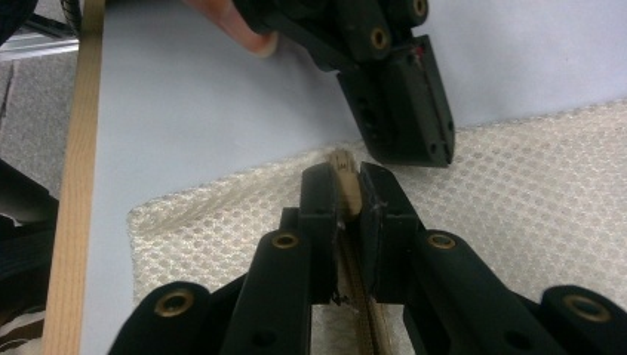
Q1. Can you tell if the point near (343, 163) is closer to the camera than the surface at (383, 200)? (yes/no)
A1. no

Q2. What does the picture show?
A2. Black gripper jaws are pinching a tan strip above a cream mesh cloth, with another black mechanical part close by.

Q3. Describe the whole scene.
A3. A black gripper holds a narrow tan strip over a cream, textured mesh fabric lying on a pale surface. Another black mechanical part reaches in from the top, near a person's fingertip. A light wooden edge runs down the left side, with grey floor visible beyond it.

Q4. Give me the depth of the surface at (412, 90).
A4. Maybe 0.086 meters.

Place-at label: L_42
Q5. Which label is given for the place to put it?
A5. L_42

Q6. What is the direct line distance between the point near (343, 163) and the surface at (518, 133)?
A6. That's roughly 0.068 meters.

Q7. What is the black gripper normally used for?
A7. Grasping and holding things

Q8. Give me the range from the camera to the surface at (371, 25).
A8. It's roughly 0.077 meters from the lens.

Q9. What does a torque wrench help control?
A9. How tightly a fastener is turned

